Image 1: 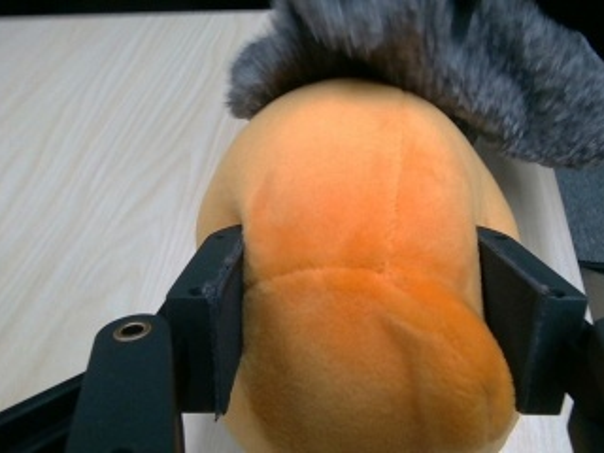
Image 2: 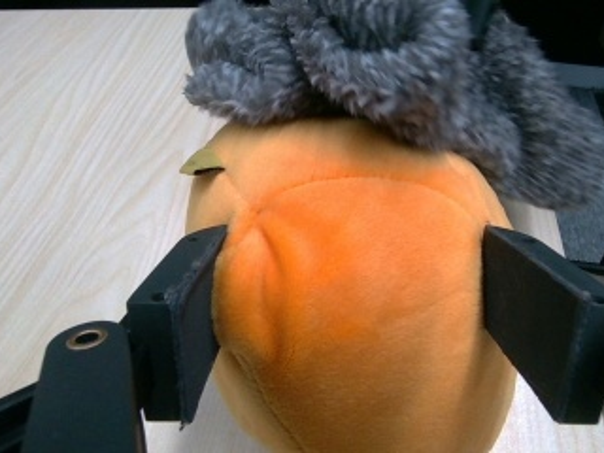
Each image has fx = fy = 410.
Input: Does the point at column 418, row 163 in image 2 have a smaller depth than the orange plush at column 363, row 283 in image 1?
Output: Nope.
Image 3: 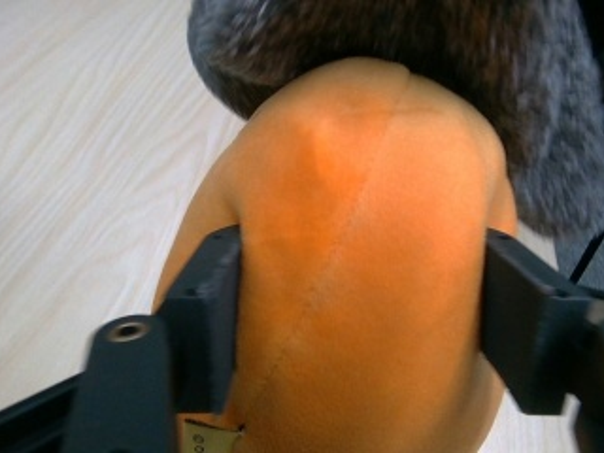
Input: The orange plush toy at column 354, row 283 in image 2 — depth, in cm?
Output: 8.1 centimeters.
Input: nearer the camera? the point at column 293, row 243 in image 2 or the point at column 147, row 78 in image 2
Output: The point at column 293, row 243 in image 2.
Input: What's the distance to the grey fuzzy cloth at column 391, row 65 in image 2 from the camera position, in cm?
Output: 10.2 centimeters.
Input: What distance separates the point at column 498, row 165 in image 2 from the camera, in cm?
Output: 13.2 centimeters.
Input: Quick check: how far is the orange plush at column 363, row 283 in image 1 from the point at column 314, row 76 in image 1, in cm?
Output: 8.7 centimeters.
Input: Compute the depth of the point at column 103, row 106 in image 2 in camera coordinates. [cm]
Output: 33.1 centimeters.
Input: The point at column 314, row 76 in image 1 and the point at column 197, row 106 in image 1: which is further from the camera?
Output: The point at column 197, row 106 in image 1.
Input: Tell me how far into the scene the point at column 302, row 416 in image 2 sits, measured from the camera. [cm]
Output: 8.3 centimeters.
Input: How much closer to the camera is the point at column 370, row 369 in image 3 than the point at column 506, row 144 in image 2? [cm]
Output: 5.9 centimeters.
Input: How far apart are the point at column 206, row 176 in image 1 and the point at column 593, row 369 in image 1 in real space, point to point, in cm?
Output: 24.3 centimeters.
